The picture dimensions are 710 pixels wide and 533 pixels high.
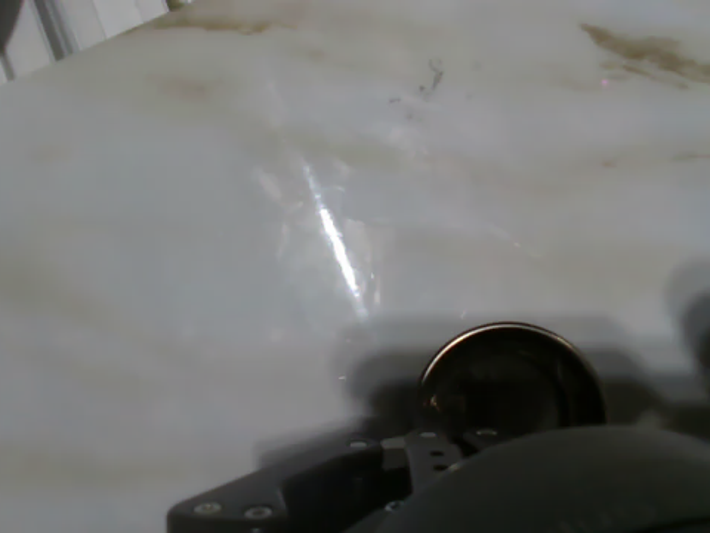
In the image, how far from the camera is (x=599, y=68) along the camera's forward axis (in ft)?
0.76

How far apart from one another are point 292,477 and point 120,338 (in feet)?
0.40

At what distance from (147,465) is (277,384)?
0.166ft

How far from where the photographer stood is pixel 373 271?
225mm

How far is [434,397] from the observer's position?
0.21m

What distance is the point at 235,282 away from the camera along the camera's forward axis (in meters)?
0.22

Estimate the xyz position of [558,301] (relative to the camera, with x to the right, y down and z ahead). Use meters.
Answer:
(0.067, 0.011, 0.224)

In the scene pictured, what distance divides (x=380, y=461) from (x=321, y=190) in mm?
113

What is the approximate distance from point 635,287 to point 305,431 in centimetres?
11.8

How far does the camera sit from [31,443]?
219mm

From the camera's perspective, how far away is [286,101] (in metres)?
0.23

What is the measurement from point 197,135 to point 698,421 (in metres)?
0.19

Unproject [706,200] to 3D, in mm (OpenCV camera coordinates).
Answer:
(115, -22, 227)

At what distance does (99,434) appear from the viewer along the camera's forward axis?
0.720 ft

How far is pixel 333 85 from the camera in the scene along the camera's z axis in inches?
9.08

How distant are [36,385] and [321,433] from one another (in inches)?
3.84

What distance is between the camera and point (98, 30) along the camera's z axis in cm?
23.4

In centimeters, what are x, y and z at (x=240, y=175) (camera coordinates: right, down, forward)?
(-3.9, -3.1, 22.8)
